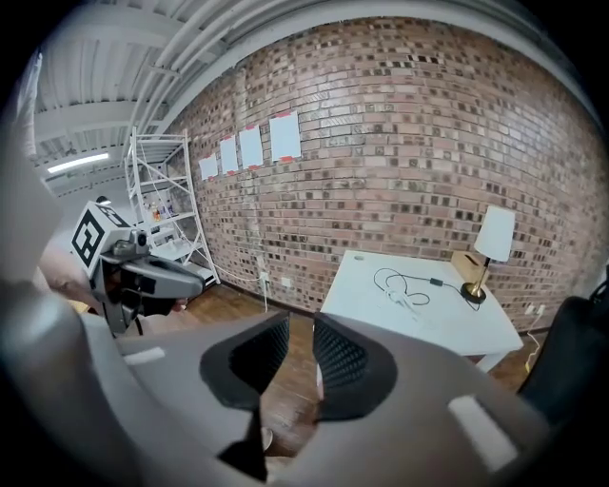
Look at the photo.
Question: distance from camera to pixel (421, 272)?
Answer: Approximately 0.60 metres.

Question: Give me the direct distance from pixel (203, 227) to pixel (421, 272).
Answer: About 2.06 metres.

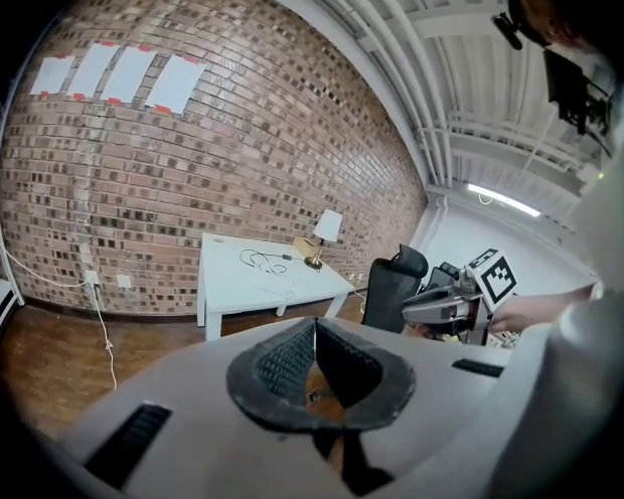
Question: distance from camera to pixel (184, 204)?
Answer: Approximately 0.67 metres.

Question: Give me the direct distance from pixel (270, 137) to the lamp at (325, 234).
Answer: About 0.68 metres.

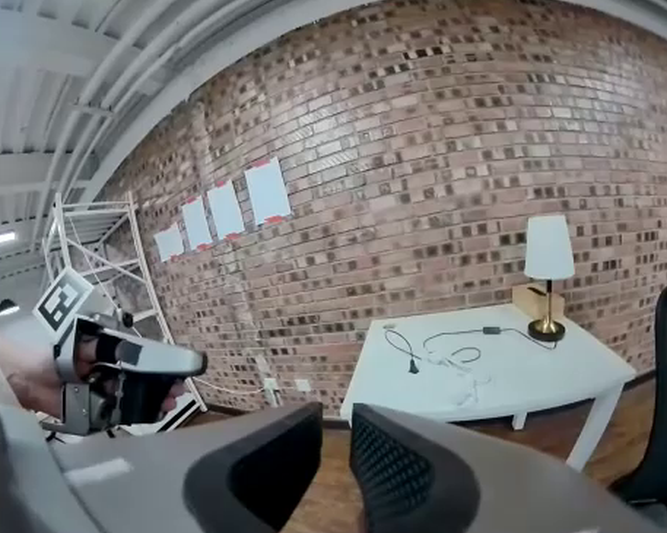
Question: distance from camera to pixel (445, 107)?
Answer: Approximately 0.79 metres.

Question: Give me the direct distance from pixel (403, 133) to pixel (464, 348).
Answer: About 0.88 metres.

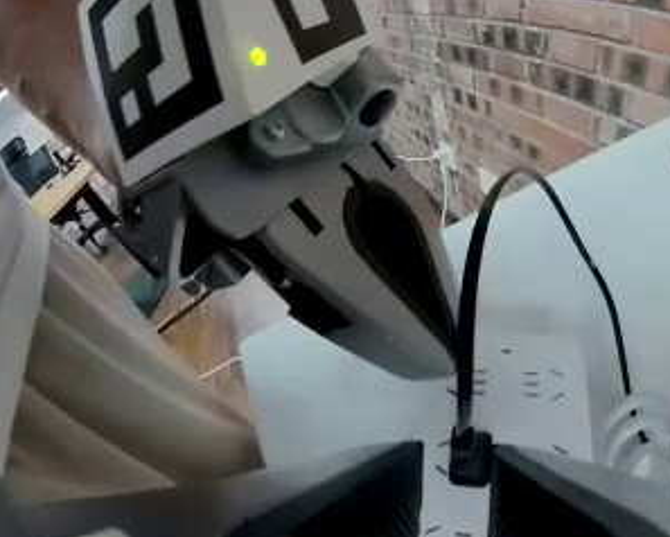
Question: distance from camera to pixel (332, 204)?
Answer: Approximately 0.13 metres.

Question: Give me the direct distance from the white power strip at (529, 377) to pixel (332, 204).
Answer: About 0.13 metres.

